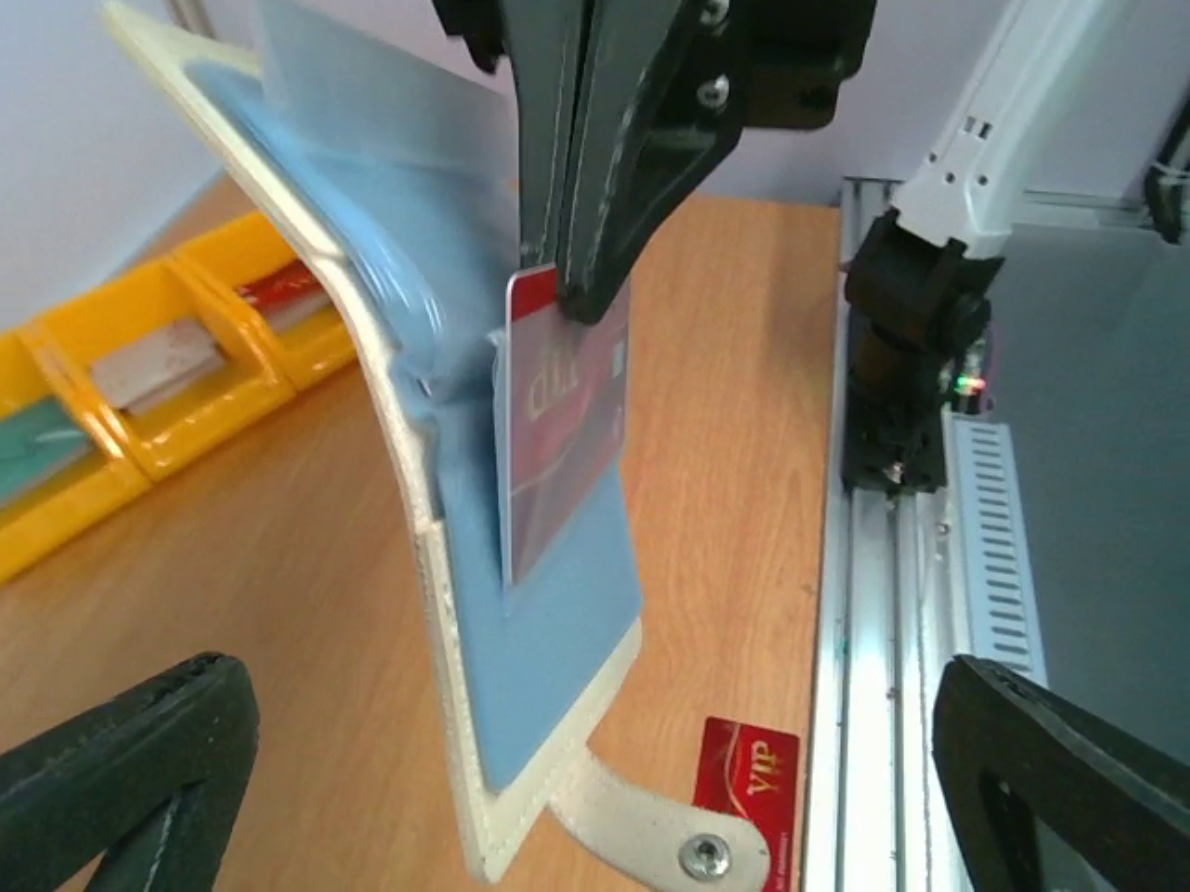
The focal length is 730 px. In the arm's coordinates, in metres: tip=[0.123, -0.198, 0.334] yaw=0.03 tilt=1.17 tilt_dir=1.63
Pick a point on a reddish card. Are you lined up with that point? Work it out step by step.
Reddish card: at (564, 370)
Going straight down, the gripper lands at: (613, 835)
Gap right in the image ≈ -0.006 m
Gap up in the image ≈ 0.062 m
Image right, in the arm's axes = (cos(yaw), sin(yaw)) = (cos(0.03), sin(0.03)) = (1.000, 0.030)
Image up, in the arm's axes = (-sin(yaw), cos(yaw)) = (-0.030, 1.000)
Move = gap right × image right + gap up × image up = -0.006 × (1.000, 0.030) + 0.062 × (-0.030, 1.000) = (-0.008, 0.062) m
Target = tip + move = (0.123, -0.198) + (-0.008, 0.062) = (0.115, -0.136) m
Length of the move = √((-0.008)² + 0.062²) = 0.063 m
Lined up (within 0.02 m)? 0.063 ≥ 0.02, so no
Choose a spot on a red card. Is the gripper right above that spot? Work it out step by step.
Red card: at (746, 762)
Going straight down, the gripper lands at: (613, 835)
Gap right in the image ≈ 0.066 m
Gap up in the image ≈ 0.093 m
Image right, in the arm's axes = (cos(yaw), sin(yaw)) = (cos(0.03), sin(0.03)) = (1.000, 0.030)
Image up, in the arm's axes = (-sin(yaw), cos(yaw)) = (-0.030, 1.000)
Move = gap right × image right + gap up × image up = 0.066 × (1.000, 0.030) + 0.093 × (-0.030, 1.000) = (0.063, 0.095) m
Target = tip + move = (0.123, -0.198) + (0.063, 0.095) = (0.186, -0.103) m
Length of the move = √(0.063² + 0.095²) = 0.114 m
Lined up (within 0.02 m)? 0.114 ≥ 0.02, so no
